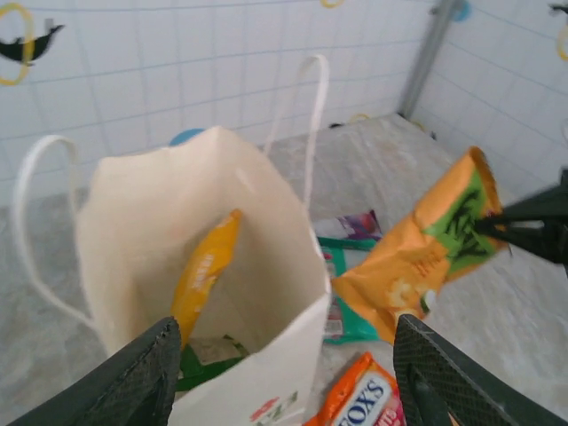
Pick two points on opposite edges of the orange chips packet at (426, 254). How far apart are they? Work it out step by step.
Real span ≈ 17.5 cm
Endpoints: (362, 317), (495, 189)
Span in the image = √((495 − 362)² + (317 − 189)²) = 185 px
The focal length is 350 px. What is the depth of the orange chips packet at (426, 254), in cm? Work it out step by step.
Depth = focal length × real span ÷ span in the image = 350 × 17.5 ÷ 185 = 33.1 cm
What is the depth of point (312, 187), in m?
0.698
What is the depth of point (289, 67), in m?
0.720
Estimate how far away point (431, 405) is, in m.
0.079
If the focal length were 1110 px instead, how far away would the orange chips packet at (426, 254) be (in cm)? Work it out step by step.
Depth = focal length × real span ÷ span in the image = 1110 × 17.5 ÷ 185 = 105.0 cm
